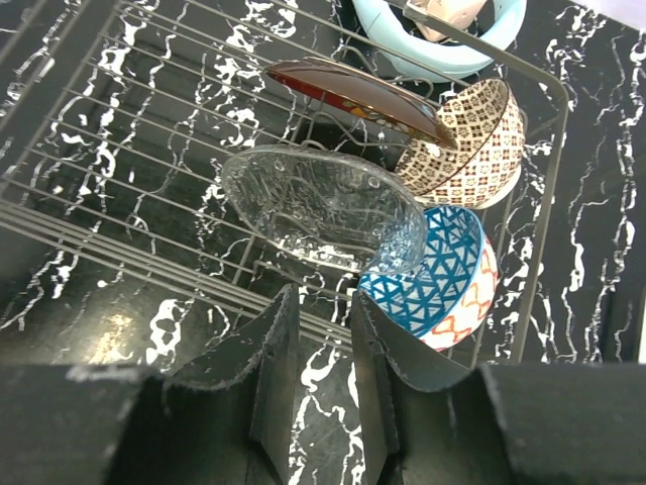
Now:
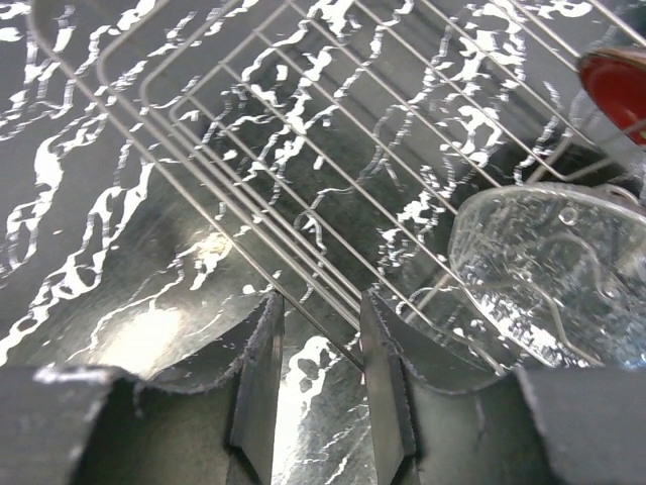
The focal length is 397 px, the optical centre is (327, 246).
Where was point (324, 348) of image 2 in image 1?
[174, 306]
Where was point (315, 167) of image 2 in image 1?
[130, 180]
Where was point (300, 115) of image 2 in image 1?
[107, 147]
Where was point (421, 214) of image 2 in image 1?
[218, 192]
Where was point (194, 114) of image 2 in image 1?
[17, 167]
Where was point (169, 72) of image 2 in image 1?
out of view
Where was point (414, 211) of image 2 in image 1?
[213, 191]
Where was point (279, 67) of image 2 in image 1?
[80, 115]
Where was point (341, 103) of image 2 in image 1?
[137, 131]
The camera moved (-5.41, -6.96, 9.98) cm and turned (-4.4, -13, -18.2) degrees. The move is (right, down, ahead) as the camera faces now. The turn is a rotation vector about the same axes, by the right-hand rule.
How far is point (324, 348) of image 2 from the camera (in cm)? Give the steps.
Same point in image 1: (174, 306)
Lens distortion: small
With the camera's turn undone = (174, 306) rotated by (4.4, 13, 18.2) degrees = (264, 239)
Parallax in y = 239 − 348 = -109 px
Pixels from centre = 239 − 246 = -7 px
Depth = (focal length × move down − pixels from centre × move ahead) / parallax = (397 × (-6.96) − (-7) × 9.98) / (-109) = (-2763.12 − (-69.86)) / (-109) = -2693.26 / (-109) = 24.7 cm
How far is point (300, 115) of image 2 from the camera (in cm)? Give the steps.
Same point in image 1: (107, 147)
Lens distortion: small
With the camera's turn undone = (107, 147) rotated by (4.4, 13, 18.2) degrees = (250, 77)
Parallax in x = 250 − 300 = -50 px
Pixels from centre = 250 − 327 = -77 px
Depth = (focal length × move right − pixels from centre × move ahead) / parallax = (397 × (-5.41) − (-77) × 9.98) / (-50) = (-2147.77 − (-768.46)) / (-50) = -1379.31 / (-50) = 27.6 cm
